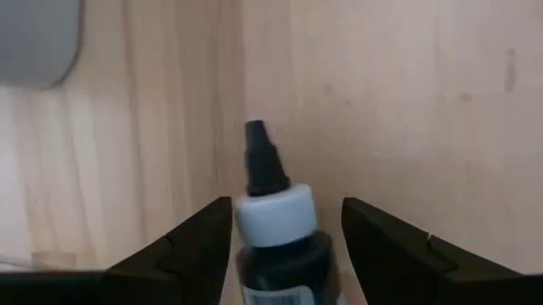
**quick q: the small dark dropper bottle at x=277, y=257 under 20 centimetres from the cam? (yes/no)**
yes

